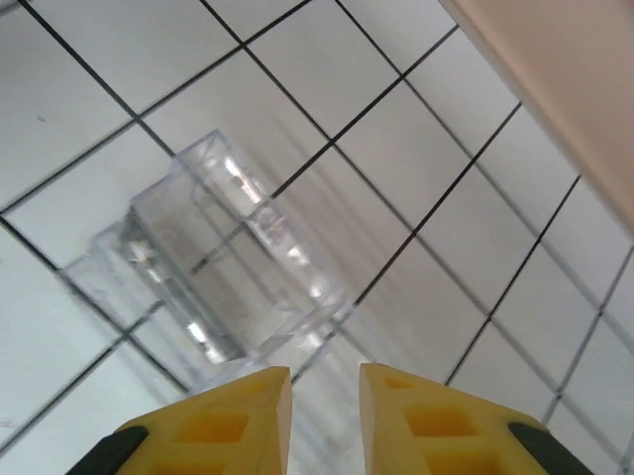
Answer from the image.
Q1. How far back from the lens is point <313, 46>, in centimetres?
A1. 31.9 cm.

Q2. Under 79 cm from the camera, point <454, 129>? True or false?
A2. True.

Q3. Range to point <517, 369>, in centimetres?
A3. 33.6 cm.

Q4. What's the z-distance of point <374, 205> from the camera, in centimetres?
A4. 31.3 cm.

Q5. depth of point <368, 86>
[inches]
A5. 13.0 in.

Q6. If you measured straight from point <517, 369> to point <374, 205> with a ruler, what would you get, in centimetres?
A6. 19.1 cm.

